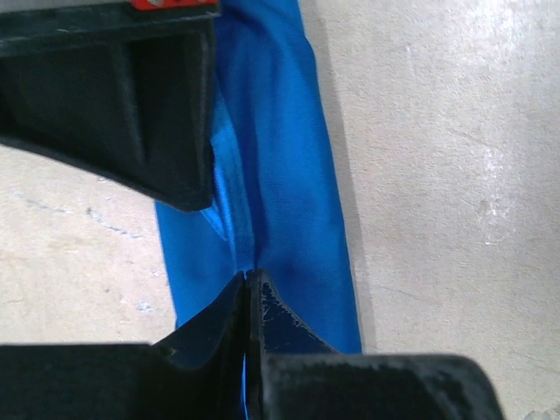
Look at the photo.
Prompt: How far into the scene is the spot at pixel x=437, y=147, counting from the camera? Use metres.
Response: 0.149

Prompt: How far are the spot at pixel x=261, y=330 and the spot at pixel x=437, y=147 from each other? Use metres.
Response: 0.104

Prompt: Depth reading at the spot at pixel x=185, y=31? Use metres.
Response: 0.093

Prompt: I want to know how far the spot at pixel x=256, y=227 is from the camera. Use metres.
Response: 0.159

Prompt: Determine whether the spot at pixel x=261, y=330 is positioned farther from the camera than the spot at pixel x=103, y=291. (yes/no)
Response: no

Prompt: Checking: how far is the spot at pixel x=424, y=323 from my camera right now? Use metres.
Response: 0.172

